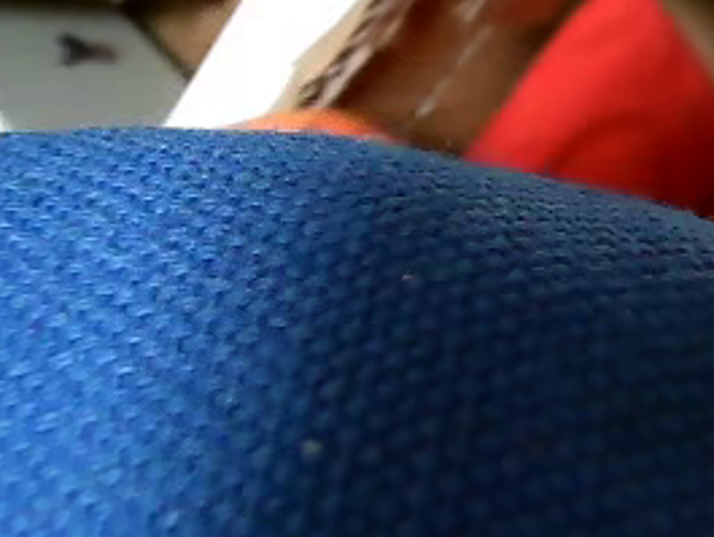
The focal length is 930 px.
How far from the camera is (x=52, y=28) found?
806 millimetres

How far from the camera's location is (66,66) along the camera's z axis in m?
0.796

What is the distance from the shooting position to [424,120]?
16.0 centimetres

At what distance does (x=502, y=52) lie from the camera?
0.152 m

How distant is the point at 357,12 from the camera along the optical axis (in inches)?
5.31

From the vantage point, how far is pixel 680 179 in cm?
15.5

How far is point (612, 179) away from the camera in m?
0.157
